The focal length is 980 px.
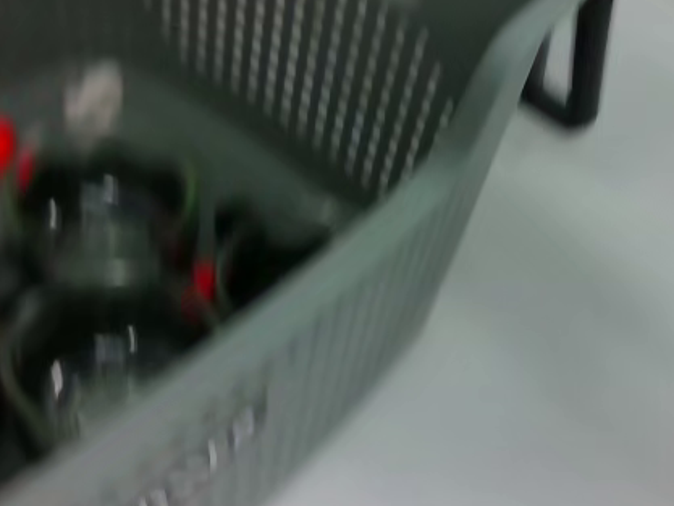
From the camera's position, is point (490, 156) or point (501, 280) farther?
point (501, 280)

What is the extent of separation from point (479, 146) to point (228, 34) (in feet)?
0.642

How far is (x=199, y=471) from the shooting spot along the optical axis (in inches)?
10.71

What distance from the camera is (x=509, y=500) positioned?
1.240ft

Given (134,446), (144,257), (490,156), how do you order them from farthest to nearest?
1. (144,257)
2. (490,156)
3. (134,446)

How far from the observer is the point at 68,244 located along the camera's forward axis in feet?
1.225

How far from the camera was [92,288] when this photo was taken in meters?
0.363

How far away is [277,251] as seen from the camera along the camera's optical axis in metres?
0.399

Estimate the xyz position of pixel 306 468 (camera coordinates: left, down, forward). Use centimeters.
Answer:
(1.2, 8.2, 37.5)

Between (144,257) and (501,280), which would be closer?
(144,257)

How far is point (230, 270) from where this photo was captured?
38.3 cm

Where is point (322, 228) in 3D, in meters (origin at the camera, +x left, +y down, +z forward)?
(0.006, -0.010, 0.406)

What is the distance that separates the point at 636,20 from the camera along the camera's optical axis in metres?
0.584

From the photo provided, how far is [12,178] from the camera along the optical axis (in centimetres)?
39.1

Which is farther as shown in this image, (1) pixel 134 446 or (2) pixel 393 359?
(2) pixel 393 359

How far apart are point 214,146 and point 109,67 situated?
0.068 m

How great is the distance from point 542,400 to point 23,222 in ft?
0.716

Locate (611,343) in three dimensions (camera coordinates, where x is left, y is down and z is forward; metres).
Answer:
(-0.121, 0.040, 0.432)

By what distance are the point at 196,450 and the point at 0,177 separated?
8.82 inches

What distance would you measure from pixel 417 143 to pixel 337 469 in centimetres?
13.3

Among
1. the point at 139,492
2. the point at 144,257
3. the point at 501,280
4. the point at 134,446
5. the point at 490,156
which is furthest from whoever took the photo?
the point at 501,280

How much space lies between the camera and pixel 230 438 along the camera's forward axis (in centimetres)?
27.6

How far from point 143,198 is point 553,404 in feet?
0.635
